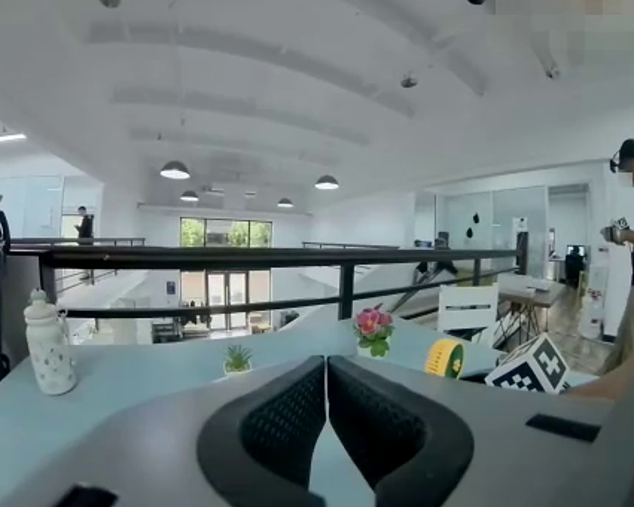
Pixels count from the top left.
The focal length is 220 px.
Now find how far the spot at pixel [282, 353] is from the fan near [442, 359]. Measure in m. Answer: About 0.414 m, straight-line.
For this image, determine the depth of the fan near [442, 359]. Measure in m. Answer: It's 0.291 m away.
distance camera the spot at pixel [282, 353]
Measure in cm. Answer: 57.5 cm.
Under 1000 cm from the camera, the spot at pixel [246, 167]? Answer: yes
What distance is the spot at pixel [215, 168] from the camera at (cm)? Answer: About 561.9 cm.
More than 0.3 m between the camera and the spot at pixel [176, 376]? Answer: yes
